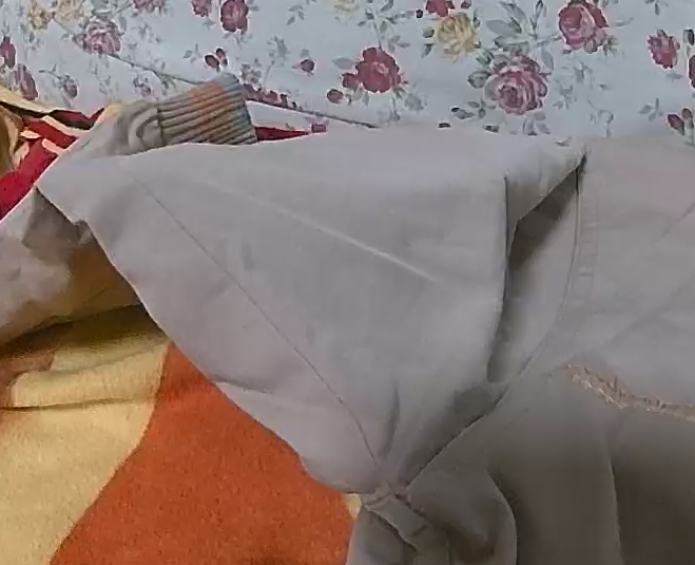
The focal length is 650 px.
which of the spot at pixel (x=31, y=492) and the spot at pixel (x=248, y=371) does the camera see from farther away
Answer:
the spot at pixel (x=31, y=492)
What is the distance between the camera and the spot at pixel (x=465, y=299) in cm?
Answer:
around 15.0 cm
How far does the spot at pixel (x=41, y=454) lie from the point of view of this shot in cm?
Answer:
around 18.5 cm
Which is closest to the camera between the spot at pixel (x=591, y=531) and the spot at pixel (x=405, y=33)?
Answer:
the spot at pixel (x=591, y=531)
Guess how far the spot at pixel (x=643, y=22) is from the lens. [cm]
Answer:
around 29.0 cm
